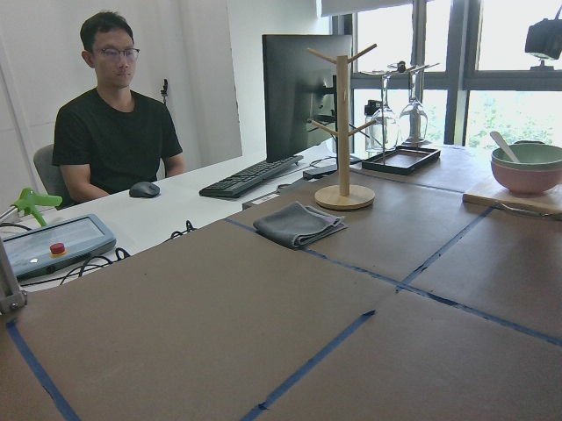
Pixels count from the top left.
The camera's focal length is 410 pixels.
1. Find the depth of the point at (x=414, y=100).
about 48.0 inches
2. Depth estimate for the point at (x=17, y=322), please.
about 21.3 inches
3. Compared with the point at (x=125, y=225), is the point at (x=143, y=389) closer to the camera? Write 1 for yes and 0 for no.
1
